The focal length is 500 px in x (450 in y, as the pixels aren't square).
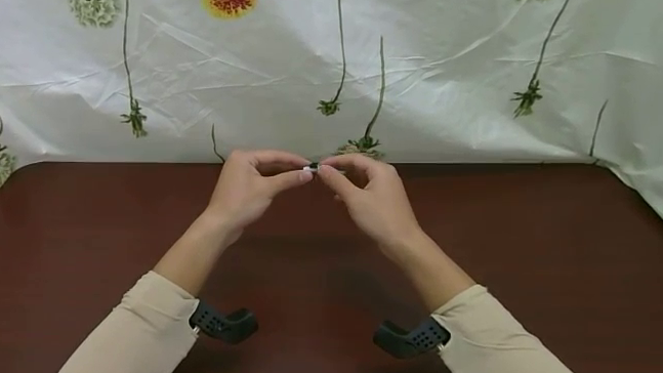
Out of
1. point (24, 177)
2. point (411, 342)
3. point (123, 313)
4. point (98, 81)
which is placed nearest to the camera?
point (123, 313)

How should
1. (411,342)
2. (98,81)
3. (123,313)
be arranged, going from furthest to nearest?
1. (98,81)
2. (411,342)
3. (123,313)

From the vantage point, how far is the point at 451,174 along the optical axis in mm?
961

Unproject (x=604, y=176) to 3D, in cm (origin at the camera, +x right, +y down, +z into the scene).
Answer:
(44.4, -2.5, 91.2)

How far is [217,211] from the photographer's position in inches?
19.66

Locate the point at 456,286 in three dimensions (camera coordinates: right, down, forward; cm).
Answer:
(11.1, 9.8, 50.1)

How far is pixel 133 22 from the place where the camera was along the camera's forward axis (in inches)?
24.75

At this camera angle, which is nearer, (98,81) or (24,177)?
(98,81)

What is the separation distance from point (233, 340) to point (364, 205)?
0.628 ft

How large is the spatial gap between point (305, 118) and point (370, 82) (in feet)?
0.376

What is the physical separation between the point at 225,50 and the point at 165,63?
101mm

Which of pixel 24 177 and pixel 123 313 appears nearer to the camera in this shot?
pixel 123 313

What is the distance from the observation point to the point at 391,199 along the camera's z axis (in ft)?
1.750

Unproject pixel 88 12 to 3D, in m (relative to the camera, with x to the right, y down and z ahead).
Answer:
(-0.337, -0.267, 0.621)

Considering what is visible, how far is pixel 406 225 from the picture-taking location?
0.523 metres

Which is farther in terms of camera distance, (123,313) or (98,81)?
(98,81)

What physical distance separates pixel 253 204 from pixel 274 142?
282 millimetres

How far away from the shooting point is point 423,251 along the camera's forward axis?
512 millimetres

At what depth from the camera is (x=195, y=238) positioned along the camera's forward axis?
1.588 ft

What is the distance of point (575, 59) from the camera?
770 millimetres

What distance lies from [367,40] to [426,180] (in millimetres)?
363

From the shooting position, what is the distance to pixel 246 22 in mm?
617

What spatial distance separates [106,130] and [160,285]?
409 millimetres
